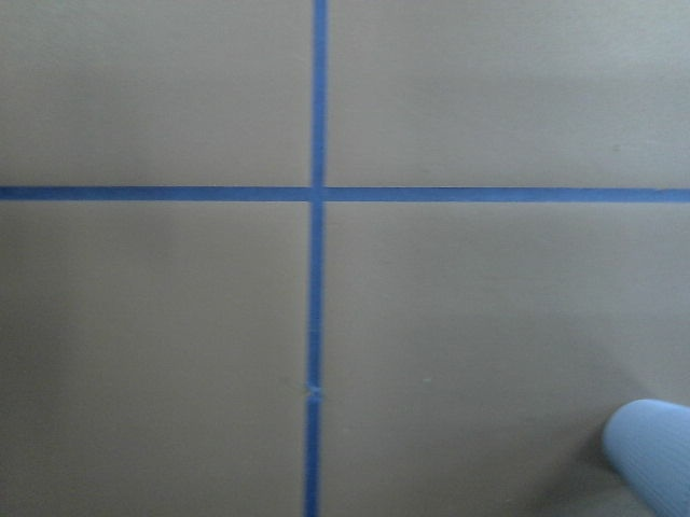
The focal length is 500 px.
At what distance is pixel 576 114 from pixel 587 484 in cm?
25.4

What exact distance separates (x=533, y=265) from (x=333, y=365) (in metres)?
0.153

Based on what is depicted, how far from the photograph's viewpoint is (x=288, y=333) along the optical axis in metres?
0.341

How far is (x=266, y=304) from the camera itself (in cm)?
34.1

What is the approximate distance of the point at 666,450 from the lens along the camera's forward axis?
0.276 metres

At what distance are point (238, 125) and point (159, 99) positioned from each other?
0.188 ft

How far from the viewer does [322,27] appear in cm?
34.5

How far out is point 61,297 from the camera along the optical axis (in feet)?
1.113

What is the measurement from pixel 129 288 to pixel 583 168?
0.321 meters

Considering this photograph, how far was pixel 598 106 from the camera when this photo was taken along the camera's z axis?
0.346 metres

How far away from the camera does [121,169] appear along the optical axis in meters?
0.341

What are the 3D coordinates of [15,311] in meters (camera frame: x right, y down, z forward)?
(-0.223, 0.034, 0.339)

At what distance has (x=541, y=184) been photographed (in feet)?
1.131

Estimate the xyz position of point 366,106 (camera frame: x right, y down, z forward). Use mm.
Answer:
(14, -107, 344)

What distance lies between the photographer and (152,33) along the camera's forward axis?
343 millimetres

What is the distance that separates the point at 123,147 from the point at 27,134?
66 millimetres

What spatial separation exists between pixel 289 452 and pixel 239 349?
3.06 inches

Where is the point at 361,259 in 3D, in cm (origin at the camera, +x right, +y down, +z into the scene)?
(1.1, -0.2, 34.2)
